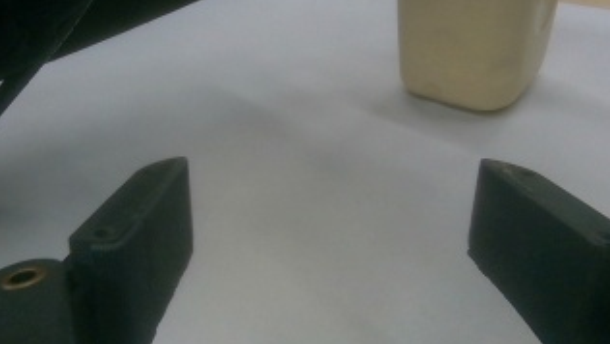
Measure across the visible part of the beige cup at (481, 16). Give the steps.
Real size ≈ 9.6 cm
Edge pixels: (400, 16), (553, 16)
Size in pixels = 553 − 400 = 153 px
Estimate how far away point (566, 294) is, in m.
0.076
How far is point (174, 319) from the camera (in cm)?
20.2
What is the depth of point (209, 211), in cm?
25.6
